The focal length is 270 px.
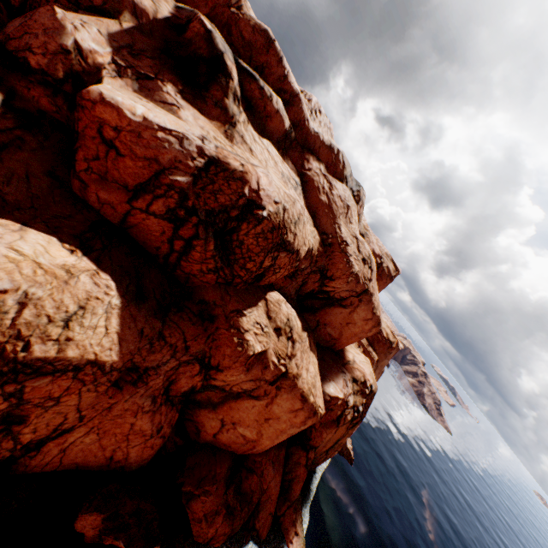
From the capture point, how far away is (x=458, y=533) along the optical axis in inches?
2611

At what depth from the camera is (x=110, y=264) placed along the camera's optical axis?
14539 millimetres

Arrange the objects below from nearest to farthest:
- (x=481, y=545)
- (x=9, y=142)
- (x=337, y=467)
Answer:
(x=9, y=142), (x=337, y=467), (x=481, y=545)

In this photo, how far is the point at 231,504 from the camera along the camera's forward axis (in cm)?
2381

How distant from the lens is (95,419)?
1628 centimetres

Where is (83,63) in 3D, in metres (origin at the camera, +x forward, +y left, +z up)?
(16.22, 11.28, 12.44)

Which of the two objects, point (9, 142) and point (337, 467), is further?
point (337, 467)

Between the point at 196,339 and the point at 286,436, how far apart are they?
14320 mm

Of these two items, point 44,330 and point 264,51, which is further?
point 264,51

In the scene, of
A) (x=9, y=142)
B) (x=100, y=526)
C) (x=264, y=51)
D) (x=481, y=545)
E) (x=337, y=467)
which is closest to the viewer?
(x=9, y=142)

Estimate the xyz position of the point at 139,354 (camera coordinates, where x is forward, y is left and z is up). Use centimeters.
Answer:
(1602, 788, -468)

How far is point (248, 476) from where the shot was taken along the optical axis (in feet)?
84.1

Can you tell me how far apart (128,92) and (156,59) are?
4.69 meters

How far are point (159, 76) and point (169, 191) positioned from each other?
9.60 m

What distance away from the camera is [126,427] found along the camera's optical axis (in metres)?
17.8

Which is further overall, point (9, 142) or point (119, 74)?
point (119, 74)

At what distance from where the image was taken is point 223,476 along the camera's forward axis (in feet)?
79.4

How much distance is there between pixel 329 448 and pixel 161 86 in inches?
1720

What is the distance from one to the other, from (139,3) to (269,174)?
560 inches

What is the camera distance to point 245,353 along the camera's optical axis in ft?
65.3

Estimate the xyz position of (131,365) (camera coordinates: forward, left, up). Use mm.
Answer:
(15977, 8313, -5317)

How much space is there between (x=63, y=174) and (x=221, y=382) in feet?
55.0

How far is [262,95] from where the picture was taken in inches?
968
